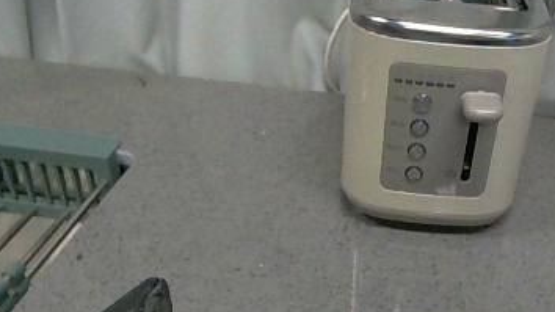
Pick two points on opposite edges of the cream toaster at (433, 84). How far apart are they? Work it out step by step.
True size: about 14.4 cm
Edges: (344, 78), (536, 92)
Size in pixels = sqrt((536 - 344)^2 + (92 - 78)^2) = 193 px
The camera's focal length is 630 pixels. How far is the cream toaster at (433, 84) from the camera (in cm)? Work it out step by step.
Depth = focal length * true size / size in pixels = 630 * 14.4 / 193 = 47.0 cm
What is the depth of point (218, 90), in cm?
74.9
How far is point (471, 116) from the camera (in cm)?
44.4
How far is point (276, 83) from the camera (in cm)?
76.9
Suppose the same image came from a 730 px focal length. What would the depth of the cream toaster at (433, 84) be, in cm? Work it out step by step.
Depth = focal length * true size / size in pixels = 730 * 14.4 / 193 = 54.5 cm
